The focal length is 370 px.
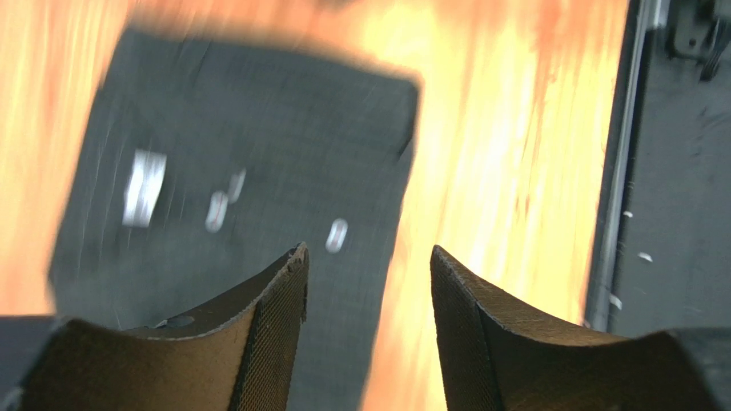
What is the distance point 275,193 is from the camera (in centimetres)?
28.7

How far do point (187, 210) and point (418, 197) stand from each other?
0.180 m

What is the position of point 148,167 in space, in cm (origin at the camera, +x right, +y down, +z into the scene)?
(-16.9, -3.2, 28.1)

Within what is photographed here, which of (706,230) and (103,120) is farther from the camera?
(706,230)

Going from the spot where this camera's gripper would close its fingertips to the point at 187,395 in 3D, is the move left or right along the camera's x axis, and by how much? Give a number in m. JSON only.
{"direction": "left", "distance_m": 0.028}

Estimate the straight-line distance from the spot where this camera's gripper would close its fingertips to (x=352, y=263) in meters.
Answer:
0.144

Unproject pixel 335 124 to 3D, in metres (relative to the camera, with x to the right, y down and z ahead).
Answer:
(-0.028, -0.066, 0.292)

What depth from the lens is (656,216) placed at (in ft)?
1.007

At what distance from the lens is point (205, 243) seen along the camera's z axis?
28.3cm

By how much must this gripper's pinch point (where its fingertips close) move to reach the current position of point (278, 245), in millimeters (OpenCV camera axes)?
(-71, 9, 137)

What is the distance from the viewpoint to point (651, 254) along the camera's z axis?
306 mm

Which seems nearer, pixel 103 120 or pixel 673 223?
pixel 103 120

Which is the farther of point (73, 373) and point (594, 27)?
point (594, 27)

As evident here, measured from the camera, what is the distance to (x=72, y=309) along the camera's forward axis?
27.5 centimetres

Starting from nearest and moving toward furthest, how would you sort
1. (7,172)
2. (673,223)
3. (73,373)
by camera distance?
(73,373), (7,172), (673,223)

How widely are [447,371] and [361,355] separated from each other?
7.36 inches

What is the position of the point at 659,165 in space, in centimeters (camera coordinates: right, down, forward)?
(24.4, -3.6, 30.9)

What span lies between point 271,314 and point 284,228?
0.649 ft

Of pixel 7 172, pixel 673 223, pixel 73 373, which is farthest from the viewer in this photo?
pixel 673 223

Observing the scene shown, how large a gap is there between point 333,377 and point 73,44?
325mm

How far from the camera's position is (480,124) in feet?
0.988

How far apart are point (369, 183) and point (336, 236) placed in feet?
0.160

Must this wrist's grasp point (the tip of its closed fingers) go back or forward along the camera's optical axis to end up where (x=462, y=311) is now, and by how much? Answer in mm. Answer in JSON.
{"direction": "back", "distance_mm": 51}

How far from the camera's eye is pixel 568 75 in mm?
308

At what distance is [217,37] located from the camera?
28.7 cm

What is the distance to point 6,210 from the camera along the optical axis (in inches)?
10.76

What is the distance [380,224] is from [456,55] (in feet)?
0.496
